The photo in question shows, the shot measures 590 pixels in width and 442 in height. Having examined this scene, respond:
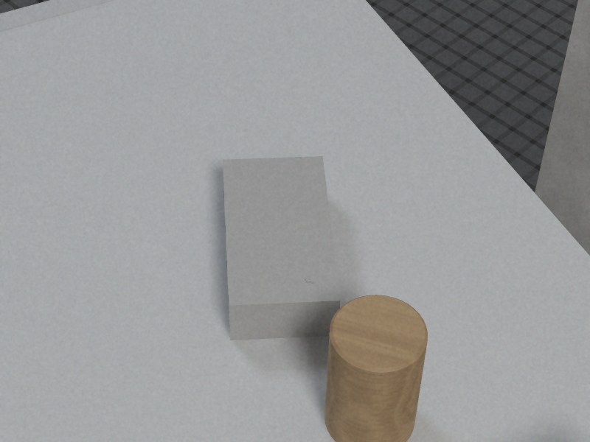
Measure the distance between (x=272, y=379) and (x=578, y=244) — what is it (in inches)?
4.11

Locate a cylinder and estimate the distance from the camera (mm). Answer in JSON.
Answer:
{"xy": [374, 370], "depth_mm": 295}

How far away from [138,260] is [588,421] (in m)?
0.136

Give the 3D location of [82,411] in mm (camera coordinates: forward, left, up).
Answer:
(331, 56, -51)

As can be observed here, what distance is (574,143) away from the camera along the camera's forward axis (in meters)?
1.014

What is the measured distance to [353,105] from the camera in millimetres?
416

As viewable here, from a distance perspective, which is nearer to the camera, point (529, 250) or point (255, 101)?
point (529, 250)

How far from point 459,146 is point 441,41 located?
193.6cm

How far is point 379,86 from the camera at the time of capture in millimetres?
423

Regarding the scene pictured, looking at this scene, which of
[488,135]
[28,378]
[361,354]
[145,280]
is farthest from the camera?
[488,135]

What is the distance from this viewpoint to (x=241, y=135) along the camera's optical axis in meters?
0.405

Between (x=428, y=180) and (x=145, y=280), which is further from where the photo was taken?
(x=428, y=180)

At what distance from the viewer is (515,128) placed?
84.39 inches

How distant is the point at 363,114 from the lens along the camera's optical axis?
0.413 meters

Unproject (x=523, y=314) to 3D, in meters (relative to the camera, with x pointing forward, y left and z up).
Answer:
(0.356, -0.065, -0.027)

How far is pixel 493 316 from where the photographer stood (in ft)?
1.165

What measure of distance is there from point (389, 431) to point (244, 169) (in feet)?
0.320

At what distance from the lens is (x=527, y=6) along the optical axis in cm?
237.9
